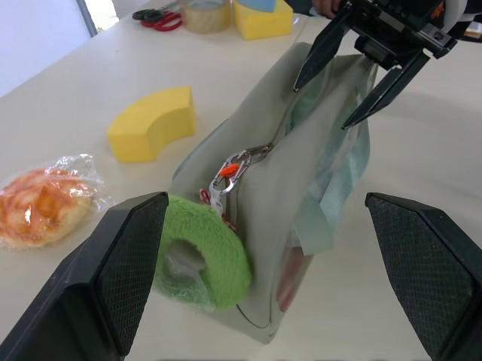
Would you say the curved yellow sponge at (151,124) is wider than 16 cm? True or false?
False
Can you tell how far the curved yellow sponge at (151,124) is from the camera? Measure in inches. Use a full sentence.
Measured from the camera, the curved yellow sponge at (151,124) is 14.0 in away.
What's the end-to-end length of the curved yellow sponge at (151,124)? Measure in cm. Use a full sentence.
Measured along its longest side, the curved yellow sponge at (151,124) is about 11.7 cm.
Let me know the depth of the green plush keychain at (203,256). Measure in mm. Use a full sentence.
The green plush keychain at (203,256) appears at a camera distance of 136 mm.
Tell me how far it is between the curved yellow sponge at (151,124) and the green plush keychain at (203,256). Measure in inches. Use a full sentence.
Between the curved yellow sponge at (151,124) and the green plush keychain at (203,256), the distance is 10.2 in.
